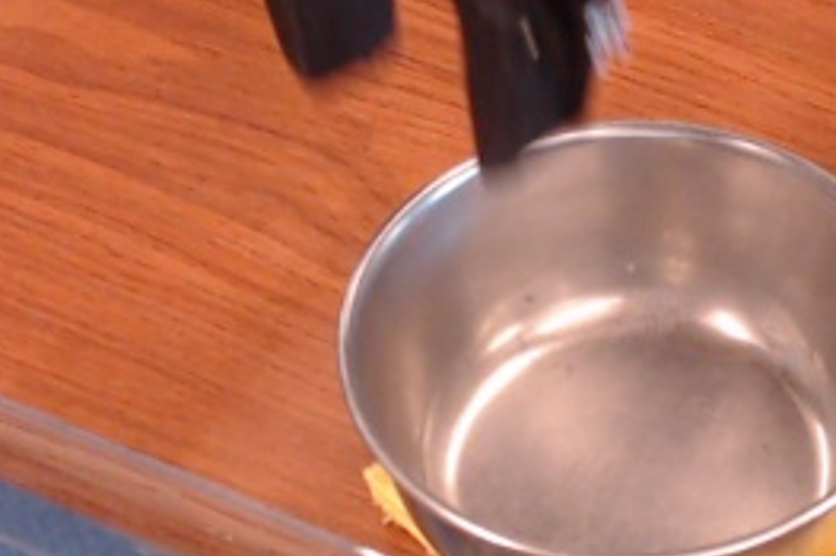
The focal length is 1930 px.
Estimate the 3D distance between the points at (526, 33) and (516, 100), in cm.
1.5
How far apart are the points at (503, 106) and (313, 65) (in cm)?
6.5
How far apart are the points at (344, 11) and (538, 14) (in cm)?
7.3
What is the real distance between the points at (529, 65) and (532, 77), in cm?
0.3
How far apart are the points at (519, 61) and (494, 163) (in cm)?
3.0
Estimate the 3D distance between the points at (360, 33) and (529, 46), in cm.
7.5
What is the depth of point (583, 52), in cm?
36.1
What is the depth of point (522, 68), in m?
0.364
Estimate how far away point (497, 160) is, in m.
0.384
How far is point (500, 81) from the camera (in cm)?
36.7
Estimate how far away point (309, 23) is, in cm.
41.1
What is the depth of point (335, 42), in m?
0.419
